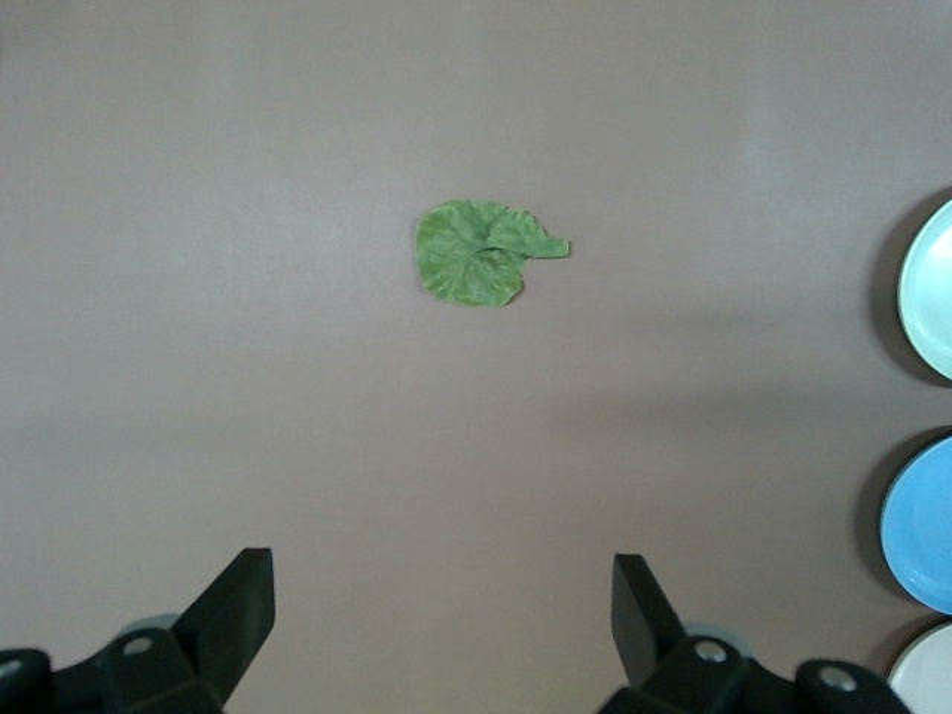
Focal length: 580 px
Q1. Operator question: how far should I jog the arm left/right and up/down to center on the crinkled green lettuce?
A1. 0.2 inches to the right, then 5.3 inches up

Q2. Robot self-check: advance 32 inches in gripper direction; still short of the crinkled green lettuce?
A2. no

